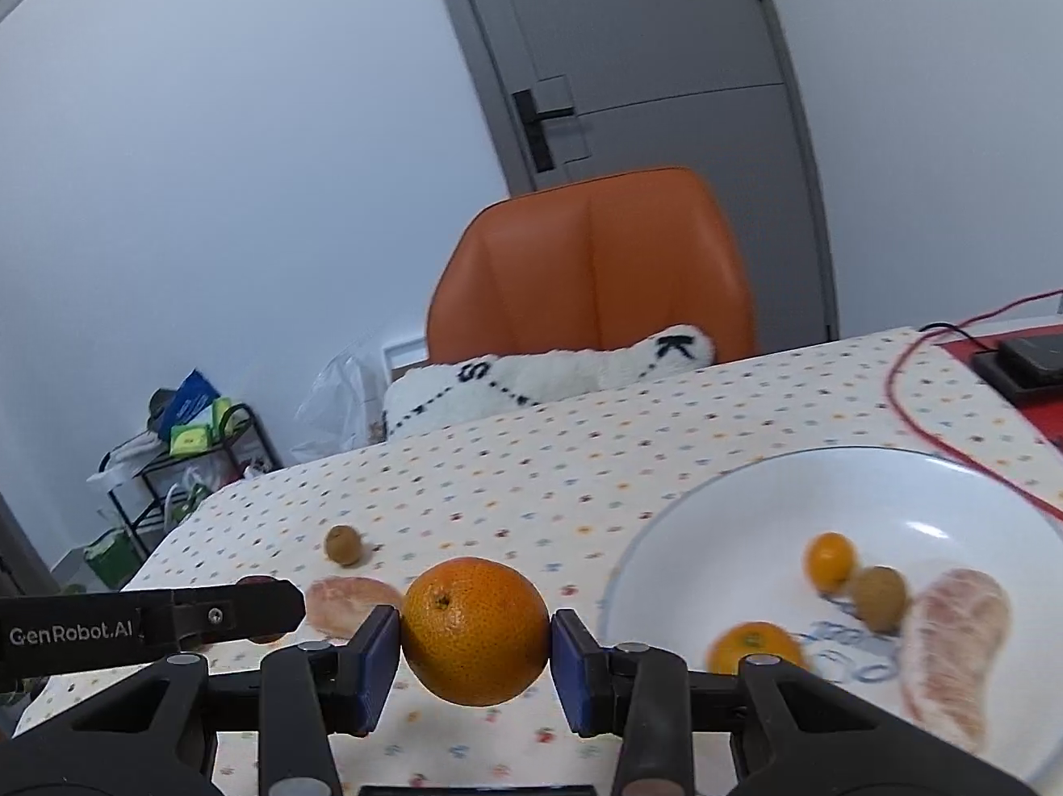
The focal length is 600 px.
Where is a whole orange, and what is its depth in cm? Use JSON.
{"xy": [476, 626], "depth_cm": 12.8}
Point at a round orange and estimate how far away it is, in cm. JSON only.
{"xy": [759, 636], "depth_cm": 19.1}
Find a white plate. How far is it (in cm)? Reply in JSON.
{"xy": [718, 560], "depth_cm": 25.9}
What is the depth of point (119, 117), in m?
1.422
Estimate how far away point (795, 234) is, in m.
1.455
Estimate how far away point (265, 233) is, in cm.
161.5
